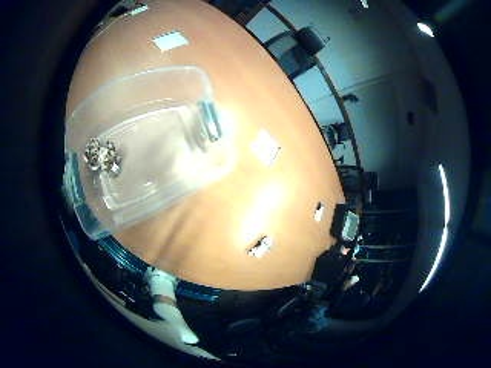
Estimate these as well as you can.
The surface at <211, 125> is 158 millimeters above the table.
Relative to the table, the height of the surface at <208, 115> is 155 millimeters.
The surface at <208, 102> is 169 millimeters above the table.
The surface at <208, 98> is 176 millimeters above the table.
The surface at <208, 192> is 0 millimeters above the table.
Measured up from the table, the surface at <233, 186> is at 0 millimeters.
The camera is 434 millimeters above the table.
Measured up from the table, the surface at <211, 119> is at 158 millimeters.
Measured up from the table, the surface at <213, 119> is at 161 millimeters.
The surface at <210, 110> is 162 millimeters above the table.
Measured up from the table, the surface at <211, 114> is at 161 millimeters.
